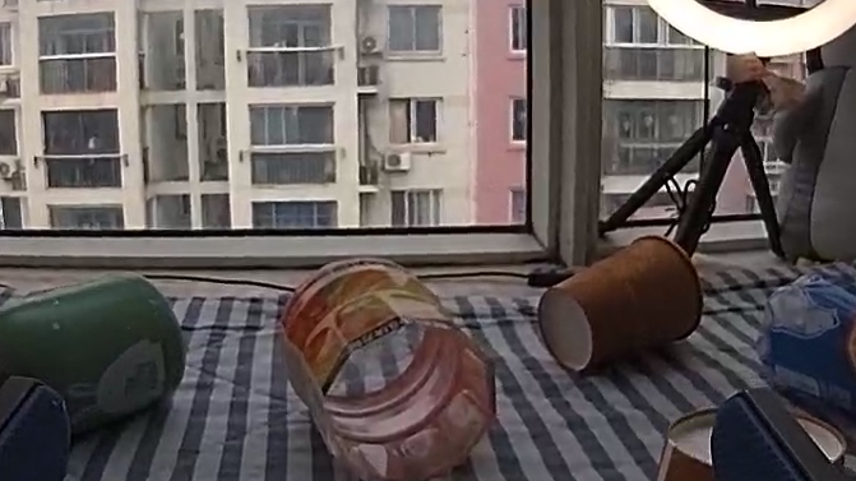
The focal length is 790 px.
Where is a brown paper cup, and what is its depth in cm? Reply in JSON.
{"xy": [639, 299], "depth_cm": 45.2}
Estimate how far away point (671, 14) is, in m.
0.643
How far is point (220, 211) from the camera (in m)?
0.775
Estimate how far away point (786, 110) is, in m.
0.704
